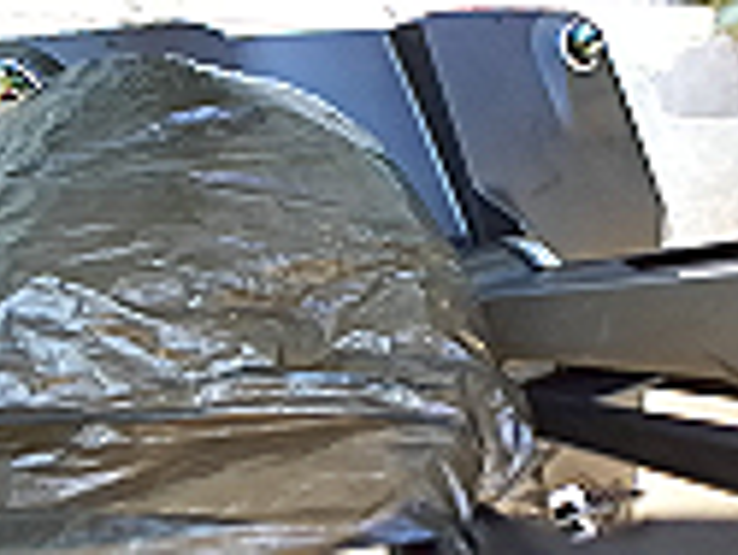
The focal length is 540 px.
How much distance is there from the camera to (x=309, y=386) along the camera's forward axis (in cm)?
13.6

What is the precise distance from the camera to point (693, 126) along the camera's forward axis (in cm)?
107.1

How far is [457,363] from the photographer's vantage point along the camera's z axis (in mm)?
155

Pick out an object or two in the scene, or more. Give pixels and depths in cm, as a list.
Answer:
- pale ground (735, 162): 111.2 cm

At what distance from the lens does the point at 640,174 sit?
59.5cm

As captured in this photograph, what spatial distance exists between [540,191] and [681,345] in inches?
12.52

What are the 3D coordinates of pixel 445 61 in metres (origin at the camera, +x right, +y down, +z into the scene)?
(0.074, -0.210, 0.525)

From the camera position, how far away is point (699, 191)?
1071mm

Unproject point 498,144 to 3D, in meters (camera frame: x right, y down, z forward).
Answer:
(0.126, -0.130, 0.531)

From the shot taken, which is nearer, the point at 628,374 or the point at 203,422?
the point at 203,422

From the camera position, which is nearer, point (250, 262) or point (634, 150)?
point (250, 262)

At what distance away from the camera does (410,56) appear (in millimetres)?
542

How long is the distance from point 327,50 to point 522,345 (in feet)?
1.307

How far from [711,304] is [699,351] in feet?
0.070

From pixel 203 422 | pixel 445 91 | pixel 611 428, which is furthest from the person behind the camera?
pixel 445 91

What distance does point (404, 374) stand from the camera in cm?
14.5

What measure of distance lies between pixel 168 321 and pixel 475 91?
468 mm

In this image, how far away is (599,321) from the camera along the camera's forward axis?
0.276 m
